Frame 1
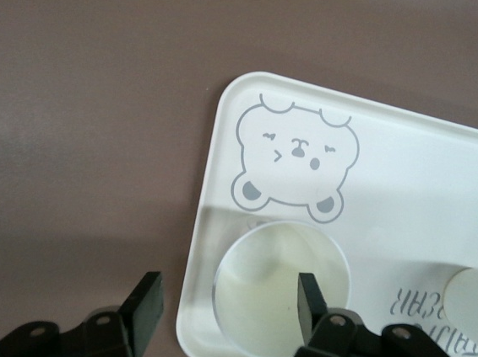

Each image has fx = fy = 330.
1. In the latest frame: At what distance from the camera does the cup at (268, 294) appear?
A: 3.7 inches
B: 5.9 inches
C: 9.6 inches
C
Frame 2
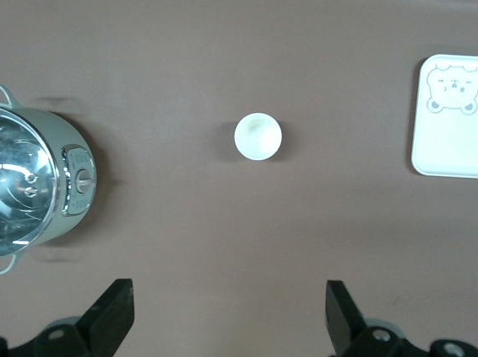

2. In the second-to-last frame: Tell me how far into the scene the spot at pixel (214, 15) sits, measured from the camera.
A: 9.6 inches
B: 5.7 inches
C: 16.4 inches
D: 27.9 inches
A
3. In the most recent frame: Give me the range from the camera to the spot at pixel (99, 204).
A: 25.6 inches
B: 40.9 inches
A
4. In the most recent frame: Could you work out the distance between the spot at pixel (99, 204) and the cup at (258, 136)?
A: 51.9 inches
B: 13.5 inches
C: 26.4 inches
B
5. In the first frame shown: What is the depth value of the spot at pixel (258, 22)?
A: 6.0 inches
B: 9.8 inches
B
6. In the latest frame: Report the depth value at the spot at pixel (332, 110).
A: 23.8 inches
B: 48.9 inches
A
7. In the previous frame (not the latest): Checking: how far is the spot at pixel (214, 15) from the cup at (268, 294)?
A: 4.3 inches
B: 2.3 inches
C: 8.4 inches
C
